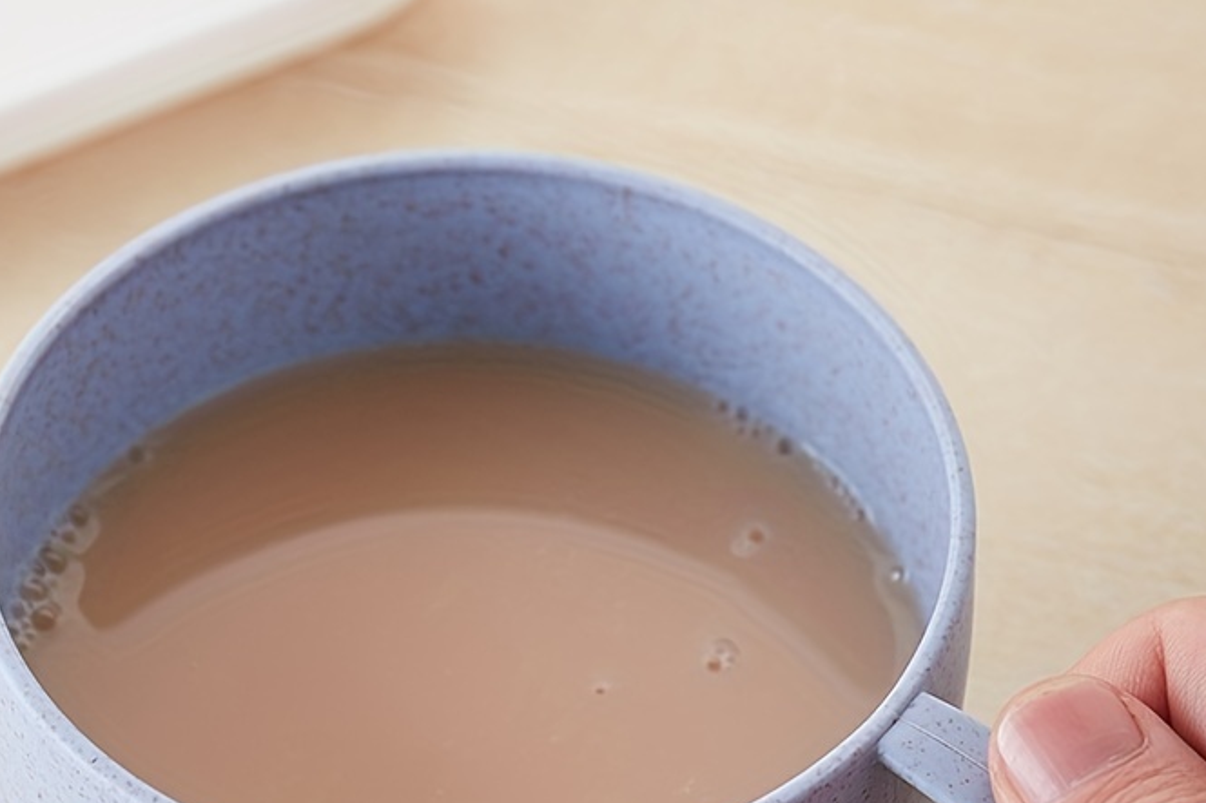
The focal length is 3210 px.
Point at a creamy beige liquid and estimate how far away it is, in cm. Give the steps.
Location: (463, 611)
Opposite edges: (20, 604), (913, 611)
Size in the image = sqrt((913 - 20)^2 + (611 - 604)^2) = 893 px
Real size: about 10.2 cm
Distance = focal length * real size / size in the image = 3210 * 10.2 / 893 = 36.7 cm
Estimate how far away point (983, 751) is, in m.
0.311
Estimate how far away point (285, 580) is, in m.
0.371
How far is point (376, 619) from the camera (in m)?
0.363
